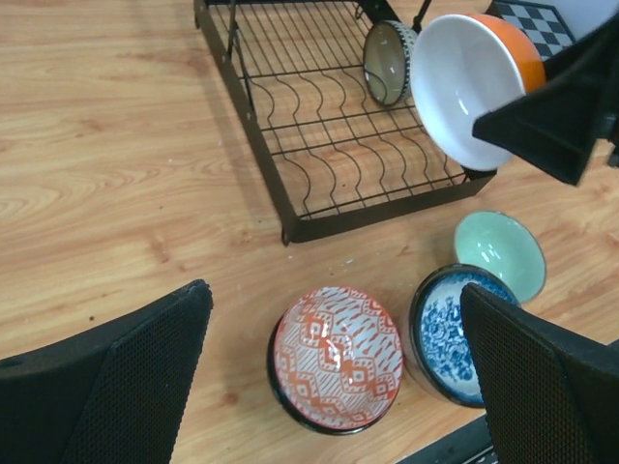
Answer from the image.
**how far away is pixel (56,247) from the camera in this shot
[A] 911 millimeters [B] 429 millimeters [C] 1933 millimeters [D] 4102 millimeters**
[B]

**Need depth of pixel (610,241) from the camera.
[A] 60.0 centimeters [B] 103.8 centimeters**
[A]

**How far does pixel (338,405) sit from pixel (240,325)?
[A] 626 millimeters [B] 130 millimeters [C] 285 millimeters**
[B]

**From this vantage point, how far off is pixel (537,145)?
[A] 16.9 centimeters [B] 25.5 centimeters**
[B]

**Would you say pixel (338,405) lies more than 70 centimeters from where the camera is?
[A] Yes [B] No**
[B]

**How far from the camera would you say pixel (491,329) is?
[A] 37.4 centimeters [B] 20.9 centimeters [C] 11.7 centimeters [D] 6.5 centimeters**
[C]

